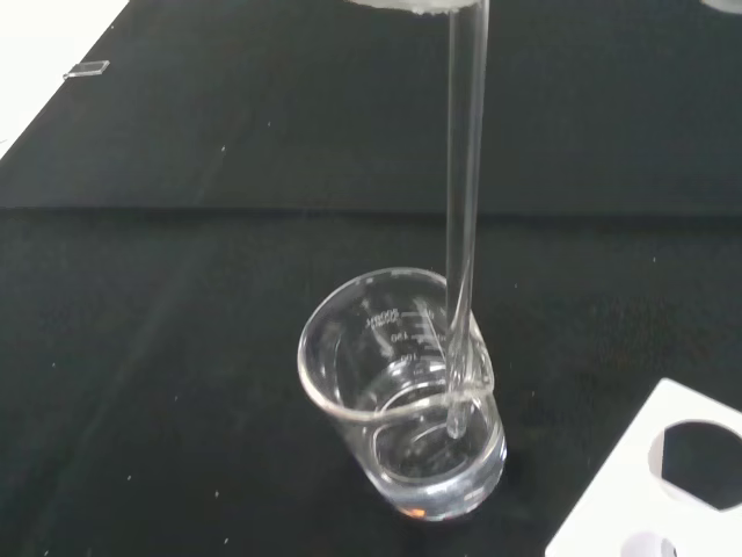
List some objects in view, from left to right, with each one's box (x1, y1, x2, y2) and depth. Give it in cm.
1. small clear plastic piece: [64, 60, 110, 79]; 67.9 cm
2. clear glass beaker: [298, 268, 507, 521]; 31.0 cm
3. white rack with holes: [546, 379, 742, 557]; 21.0 cm

